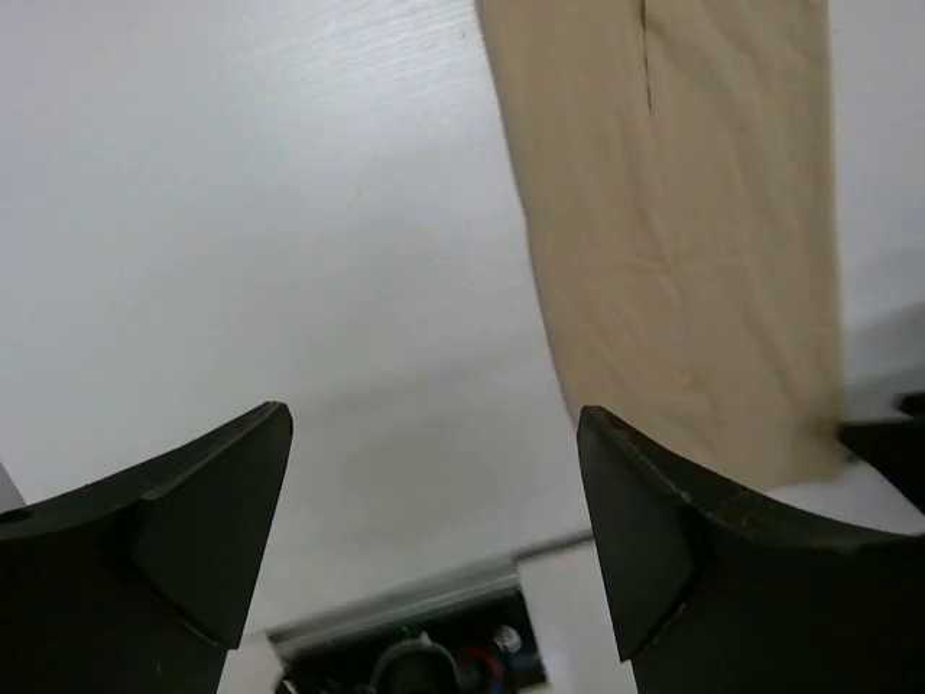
What is the current distance between the fingertips and the tan cloth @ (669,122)?
A: 0.185 metres
B: 0.530 metres
C: 0.314 metres
D: 0.110 metres
Answer:
C
